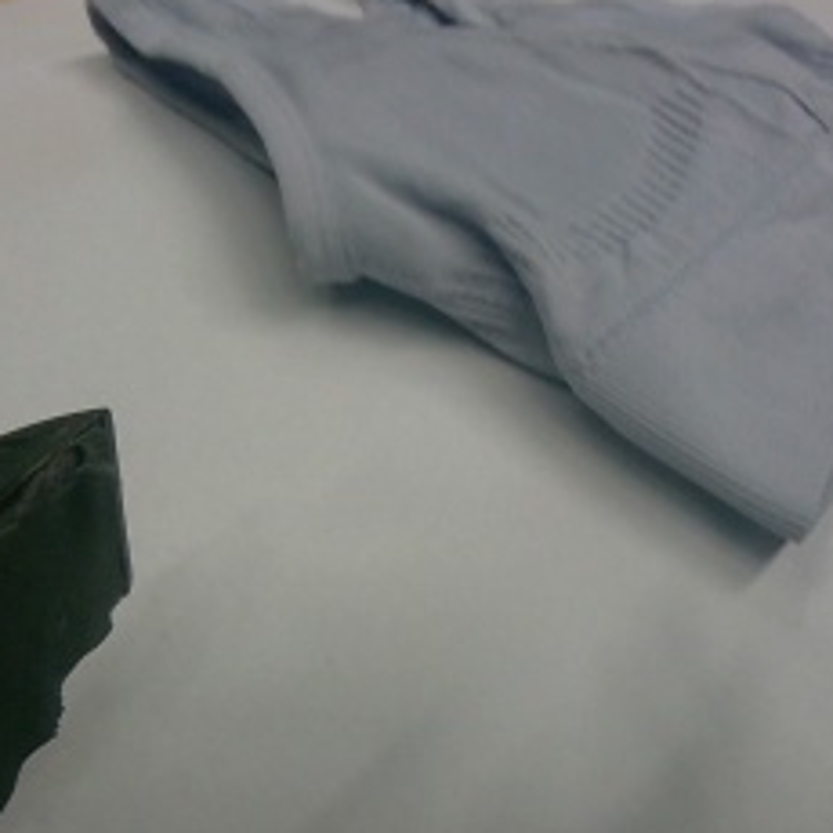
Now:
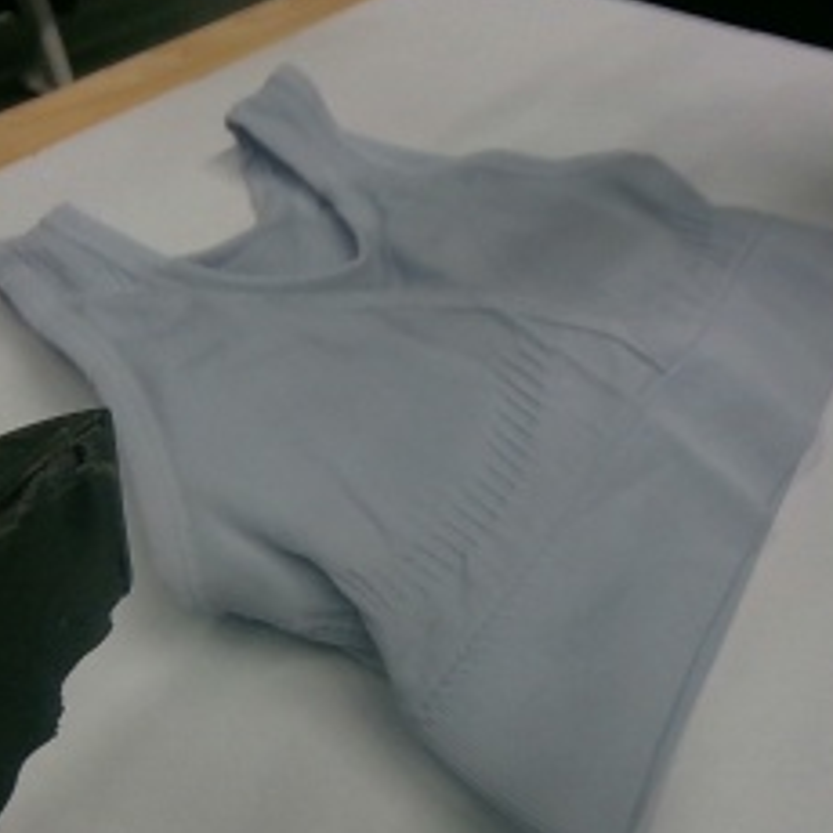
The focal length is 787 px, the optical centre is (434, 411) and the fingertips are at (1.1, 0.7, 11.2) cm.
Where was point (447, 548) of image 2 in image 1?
[605, 235]
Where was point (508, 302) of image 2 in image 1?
[665, 46]
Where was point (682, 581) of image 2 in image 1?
out of view
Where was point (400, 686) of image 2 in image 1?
[560, 334]
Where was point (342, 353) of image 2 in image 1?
[486, 73]
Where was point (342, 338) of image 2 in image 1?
[486, 63]
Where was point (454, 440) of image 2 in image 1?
[608, 152]
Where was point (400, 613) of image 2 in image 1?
[560, 270]
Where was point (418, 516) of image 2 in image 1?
[573, 203]
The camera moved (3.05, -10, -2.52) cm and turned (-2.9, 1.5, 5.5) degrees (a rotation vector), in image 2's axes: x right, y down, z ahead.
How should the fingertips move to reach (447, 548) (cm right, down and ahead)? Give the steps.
In image 1: (605, 235)
Lens distortion: small
With the camera's turn undone = (605, 235) rotated by (2.9, -1.5, -5.5) degrees = (566, 179)
Shift in y = 179 - 548 = -369 px
Pixels from centre = 179 - 411 = -232 px
Depth = (focal length * move down - pixels from centre * move ahead) / shift = (787 * (-10) - (-232) * (-2.52)) / (-369) = (-7870 - 584.64) / (-369) = -8454.64 / (-369) = 22.9 cm
Right of the camera = (x - centre x) * depth / focal length = (447 - 434) * 22.9 / 787 = 0.4 cm
Down from the camera = (y - centre y) * depth / focal length = (548 - 411) * 22.9 / 787 = 4.0 cm
Offset = (right, down, depth) - fingertips = (0.4, 4.0, 22.9) - (1.1, 0.7, 11.2) = (-0.7, 3.3, 11.7) cm
Between the fingers? no
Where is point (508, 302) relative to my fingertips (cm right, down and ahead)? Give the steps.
In image 1: (665, 46)
Lens distortion: small
With the camera's turn undone = (665, 46) rotated by (2.9, -1.5, -5.5) degrees = (610, -21)
Shift in y = -21 - 302 = -323 px
Pixels from centre = -21 - 411 = -432 px
Depth = (focal length * move down - pixels from centre * move ahead) / shift = (787 * (-10) - (-432) * (-2.52)) / (-323) = (-7870 - 1088.64) / (-323) = -8958.64 / (-323) = 27.7 cm
Right of the camera = (x - centre x) * depth / focal length = (508 - 434) * 27.7 / 787 = 2.6 cm
Down from the camera = (y - centre y) * depth / focal length = (302 - 411) * 27.7 / 787 = -3.8 cm
Offset = (right, down, depth) - fingertips = (2.6, -3.8, 27.7) - (1.1, 0.7, 11.2) = (1.5, -4.5, 16.5) cm
Between the fingers? no
